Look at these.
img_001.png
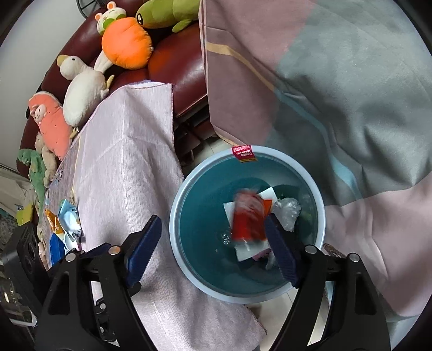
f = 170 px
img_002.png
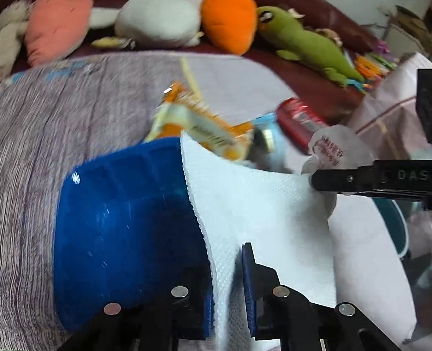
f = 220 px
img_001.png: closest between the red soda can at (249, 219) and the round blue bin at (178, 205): The round blue bin
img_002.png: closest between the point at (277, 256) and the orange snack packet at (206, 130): The point at (277, 256)
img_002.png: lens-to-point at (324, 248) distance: 6.2 inches
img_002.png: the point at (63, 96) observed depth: 11.5 inches
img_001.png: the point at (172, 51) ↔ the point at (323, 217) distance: 26.3 inches
